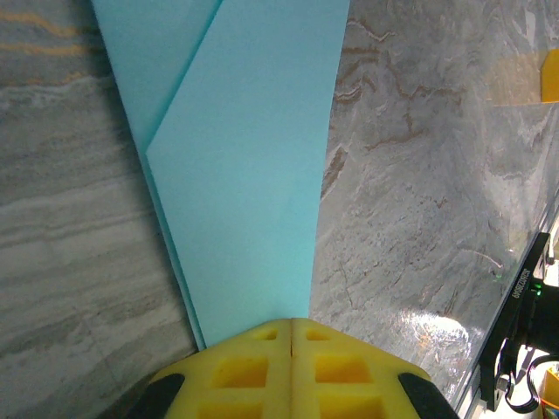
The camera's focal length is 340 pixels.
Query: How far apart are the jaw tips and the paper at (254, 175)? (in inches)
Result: about 1.8 inches
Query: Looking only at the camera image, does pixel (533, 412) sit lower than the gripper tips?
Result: yes
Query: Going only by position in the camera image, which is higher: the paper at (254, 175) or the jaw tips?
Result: the paper at (254, 175)
